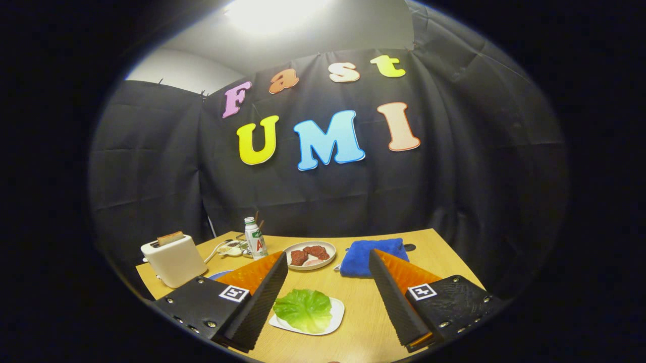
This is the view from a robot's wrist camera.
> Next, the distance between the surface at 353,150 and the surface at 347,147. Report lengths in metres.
0.035 metres.
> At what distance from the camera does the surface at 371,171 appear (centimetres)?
77.1 centimetres.
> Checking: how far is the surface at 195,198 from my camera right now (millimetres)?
1000 millimetres.
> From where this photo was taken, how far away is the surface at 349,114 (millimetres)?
781 millimetres.
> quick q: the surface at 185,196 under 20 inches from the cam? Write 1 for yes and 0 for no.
0
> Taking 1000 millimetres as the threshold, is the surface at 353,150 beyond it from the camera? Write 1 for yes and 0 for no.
0
